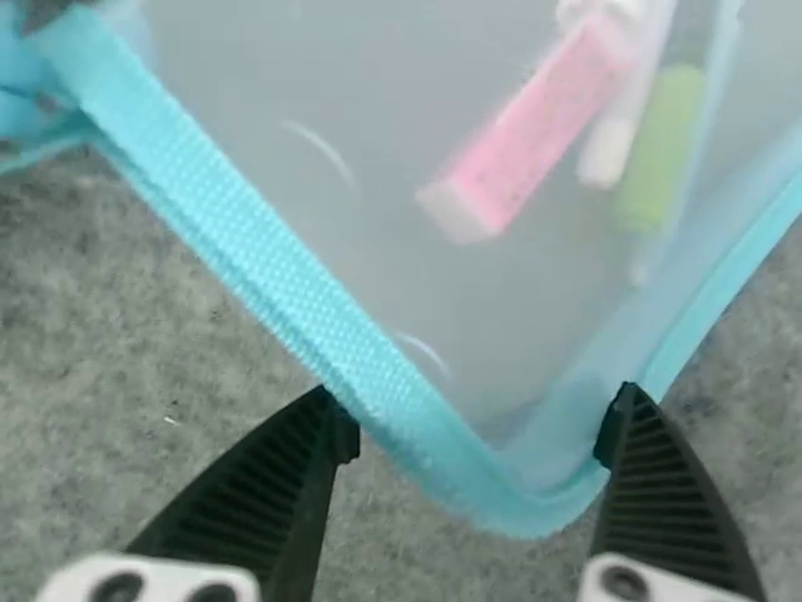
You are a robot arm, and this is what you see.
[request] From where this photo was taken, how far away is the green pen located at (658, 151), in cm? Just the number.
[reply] 16.9
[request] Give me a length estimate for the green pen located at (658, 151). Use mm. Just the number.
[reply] 50
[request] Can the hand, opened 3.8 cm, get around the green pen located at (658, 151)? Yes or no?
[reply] Yes.
